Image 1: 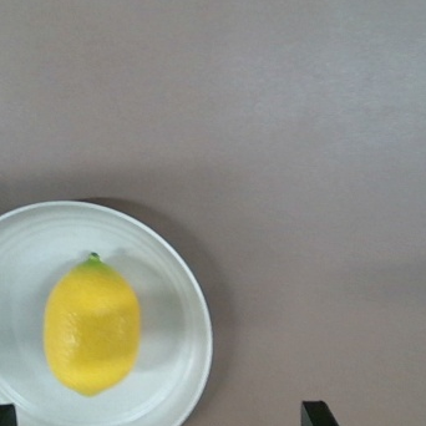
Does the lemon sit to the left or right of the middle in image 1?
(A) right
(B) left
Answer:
B
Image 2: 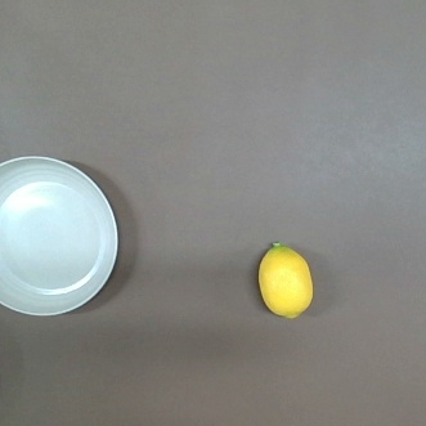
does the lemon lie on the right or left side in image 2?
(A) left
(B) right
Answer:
B
